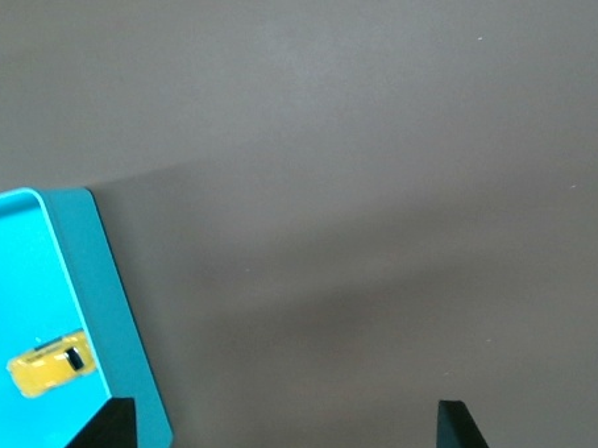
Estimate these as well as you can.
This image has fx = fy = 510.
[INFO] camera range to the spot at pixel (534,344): 0.53 m.
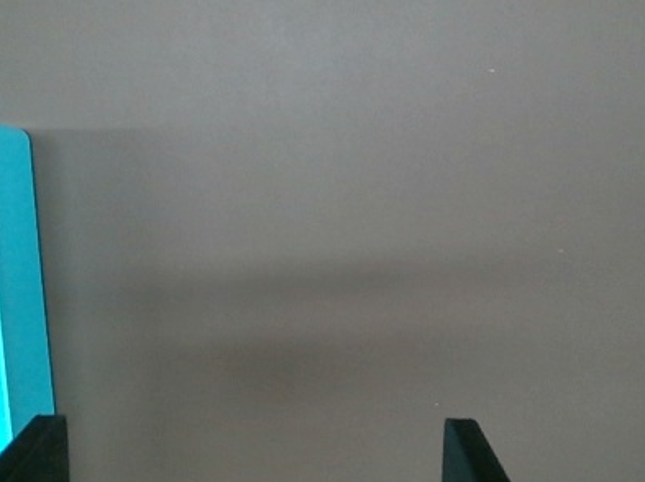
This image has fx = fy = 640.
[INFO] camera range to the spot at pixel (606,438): 0.61 m.
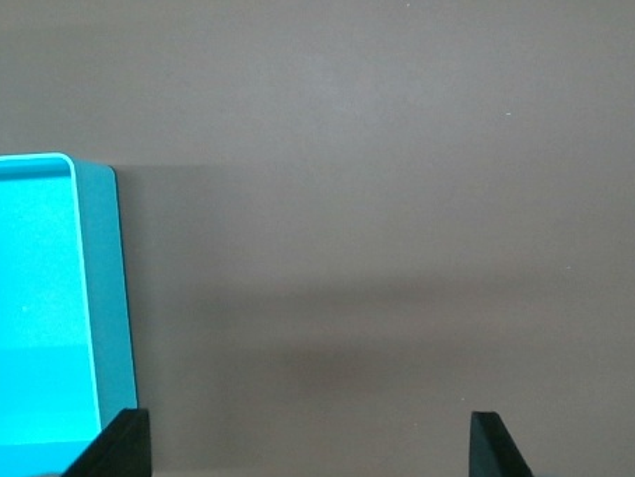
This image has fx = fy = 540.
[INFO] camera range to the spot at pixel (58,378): 0.61 m.
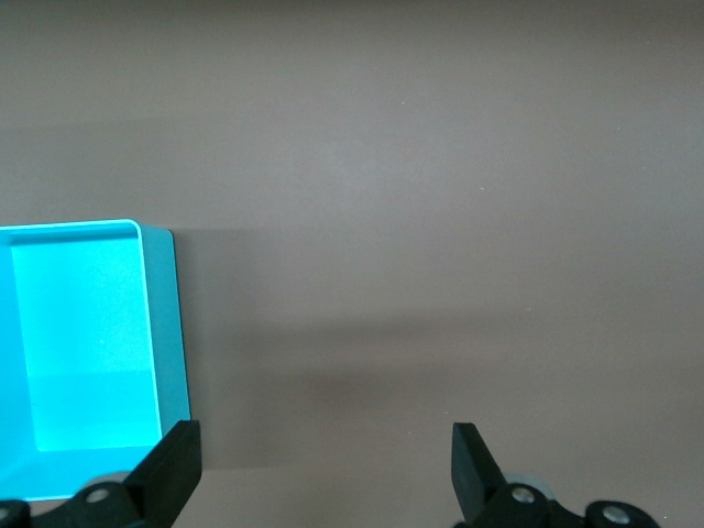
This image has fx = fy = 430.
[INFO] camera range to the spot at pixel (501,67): 0.54 m.
